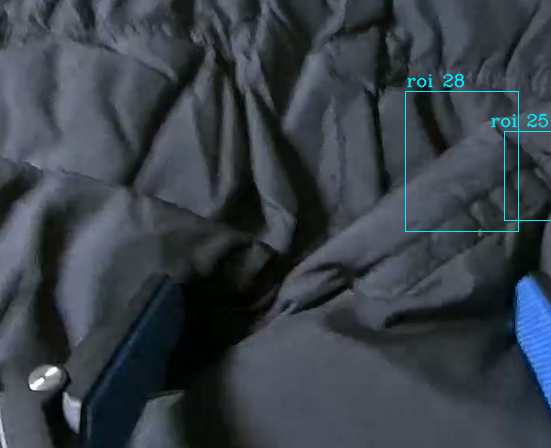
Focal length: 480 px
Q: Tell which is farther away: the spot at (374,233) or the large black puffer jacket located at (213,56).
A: the large black puffer jacket located at (213,56)
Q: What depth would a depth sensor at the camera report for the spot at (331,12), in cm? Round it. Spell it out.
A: twenty-one centimetres
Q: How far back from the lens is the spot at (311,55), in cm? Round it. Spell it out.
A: twenty-one centimetres
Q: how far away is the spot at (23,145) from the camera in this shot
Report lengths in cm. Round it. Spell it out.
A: eighteen centimetres
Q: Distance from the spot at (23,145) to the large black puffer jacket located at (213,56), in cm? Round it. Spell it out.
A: nine centimetres
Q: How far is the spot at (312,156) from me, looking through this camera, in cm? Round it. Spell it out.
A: eighteen centimetres
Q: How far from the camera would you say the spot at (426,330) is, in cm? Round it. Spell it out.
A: eleven centimetres
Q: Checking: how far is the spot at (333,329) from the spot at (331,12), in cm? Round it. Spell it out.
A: sixteen centimetres
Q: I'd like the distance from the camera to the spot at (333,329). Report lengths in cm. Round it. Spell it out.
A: eleven centimetres
